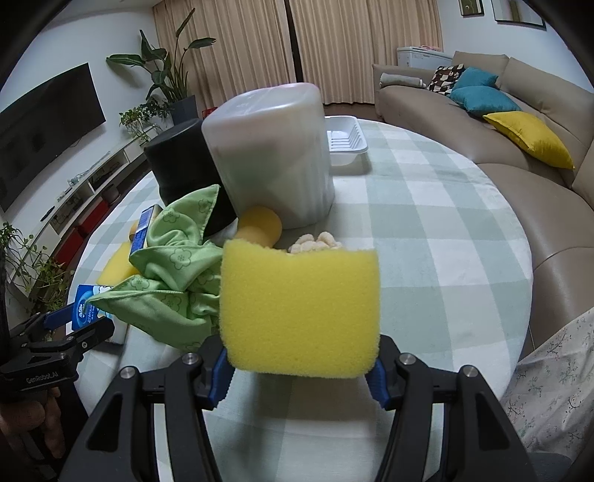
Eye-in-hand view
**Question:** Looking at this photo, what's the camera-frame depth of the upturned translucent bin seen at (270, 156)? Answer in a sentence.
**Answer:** The distance from the camera to the upturned translucent bin seen at (270, 156) is 0.153 m.

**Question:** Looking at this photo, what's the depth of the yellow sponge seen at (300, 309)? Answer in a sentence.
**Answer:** The distance from the camera to the yellow sponge seen at (300, 309) is 0.084 m.

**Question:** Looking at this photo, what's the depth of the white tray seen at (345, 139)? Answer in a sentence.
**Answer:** The distance from the camera to the white tray seen at (345, 139) is 0.361 m.

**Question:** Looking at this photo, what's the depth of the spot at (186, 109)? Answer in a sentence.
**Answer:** The distance from the camera to the spot at (186, 109) is 1.995 m.

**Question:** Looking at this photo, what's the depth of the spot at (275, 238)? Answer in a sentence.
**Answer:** The distance from the camera to the spot at (275, 238) is 0.189 m.

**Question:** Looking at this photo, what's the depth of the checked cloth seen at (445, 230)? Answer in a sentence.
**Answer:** The distance from the camera to the checked cloth seen at (445, 230) is 0.190 m.

